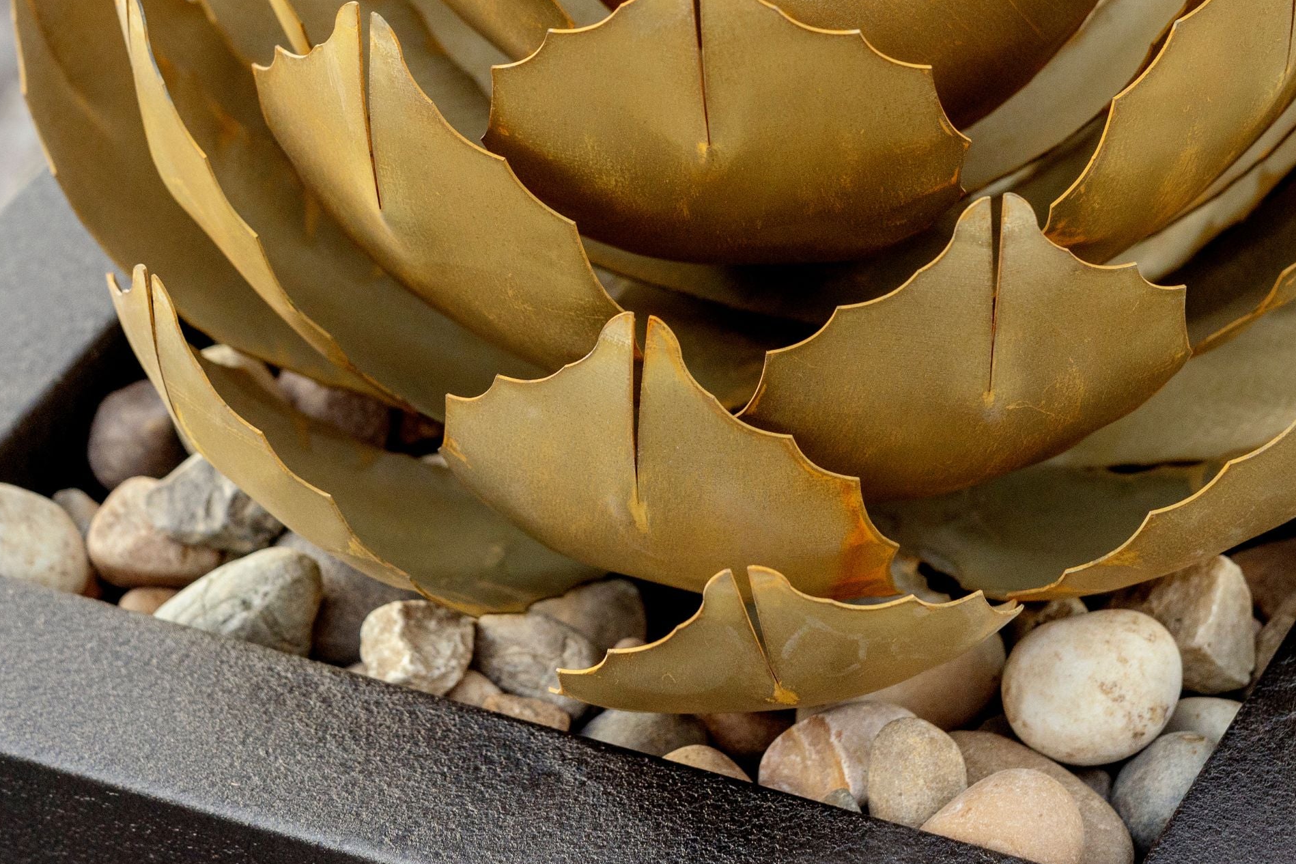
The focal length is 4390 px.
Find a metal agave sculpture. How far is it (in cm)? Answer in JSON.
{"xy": [804, 5], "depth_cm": 98.7}
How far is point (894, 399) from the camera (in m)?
0.987
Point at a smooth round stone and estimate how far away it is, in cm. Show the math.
Location: (1092, 685)
Endpoints: (1003, 710), (1182, 658)
Apparent span = √((1182 - 1003)² + (710 - 658)²) = 186 px
Actual span ≈ 4.6 cm
Distance = focal length · actual span / apparent span = 4390 · 4.6 / 186 = 108.6 cm
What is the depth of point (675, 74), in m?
0.962
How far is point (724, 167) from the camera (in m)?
0.987
